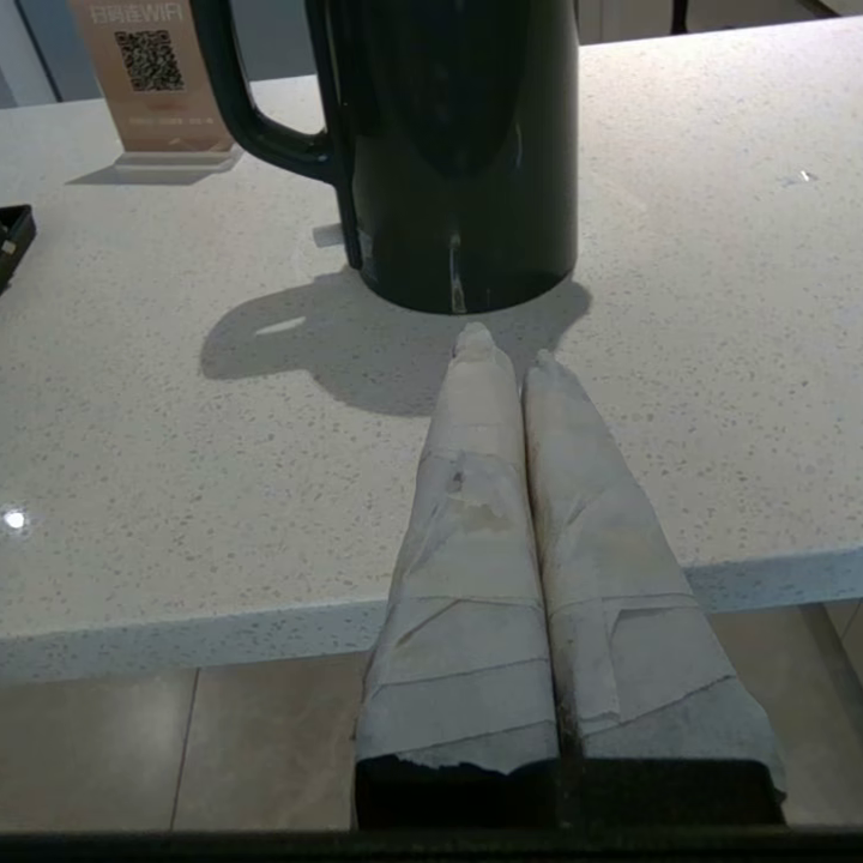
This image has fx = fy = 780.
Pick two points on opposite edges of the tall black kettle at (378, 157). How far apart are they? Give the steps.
Physical span ≈ 17.3 cm
Edges: (254, 157), (577, 157)
Apparent span = 577 − 254 = 323 px
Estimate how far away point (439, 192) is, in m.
0.394
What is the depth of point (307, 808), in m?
1.078
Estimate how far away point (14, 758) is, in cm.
114.7
